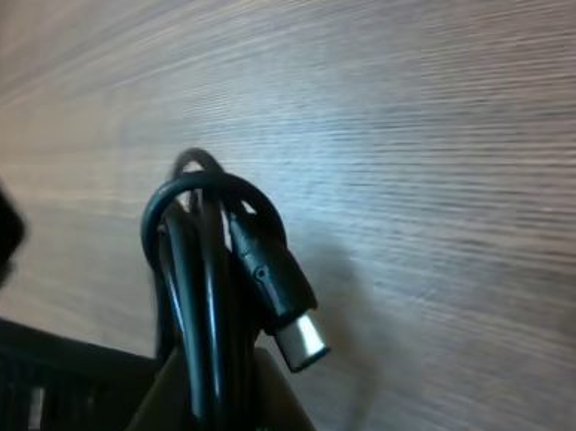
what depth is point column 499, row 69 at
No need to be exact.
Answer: It's about 0.19 metres away.
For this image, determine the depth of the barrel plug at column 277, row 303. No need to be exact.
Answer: It's about 0.09 metres away.
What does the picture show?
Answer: A bundled black cable with a silver-tipped connector is seen close up over a greyish-brown wood-grain surface, with dark objects partly in view at the edges.
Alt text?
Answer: Looped black cable with a metal-tipped plug
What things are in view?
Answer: A bundled black cable with a metal-tipped plug, a wood-grain surface, and some dark objects at the left and bottom edges.
